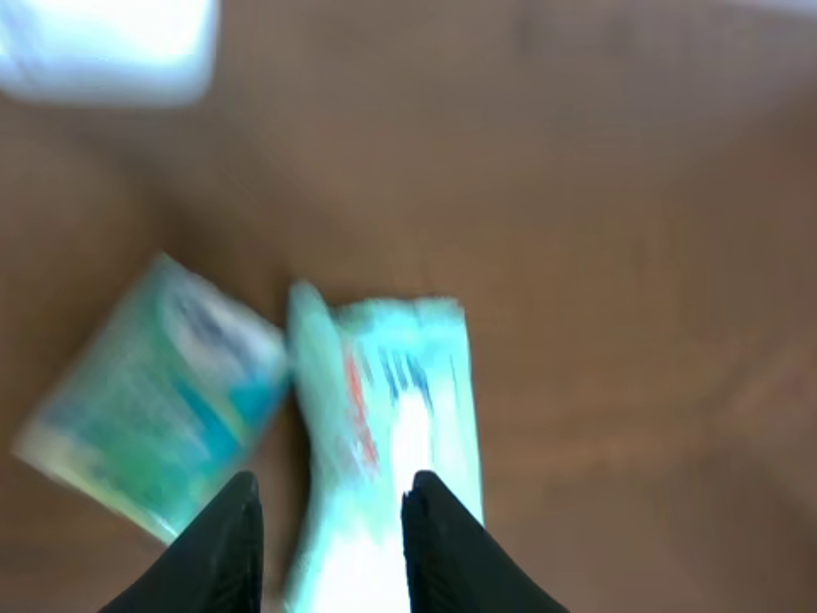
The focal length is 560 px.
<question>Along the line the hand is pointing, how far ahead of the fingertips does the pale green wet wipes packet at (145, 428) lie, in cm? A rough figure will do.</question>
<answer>In the pointing direction, the distance still to close between the jaws and the pale green wet wipes packet at (145, 428) is 6 centimetres.</answer>
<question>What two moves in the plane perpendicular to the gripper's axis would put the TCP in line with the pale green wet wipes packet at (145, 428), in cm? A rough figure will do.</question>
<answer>To line the gripper up with the pale green wet wipes packet at (145, 428) in its own frame, it should move 5 centimetres left and 3 centimetres down.</answer>
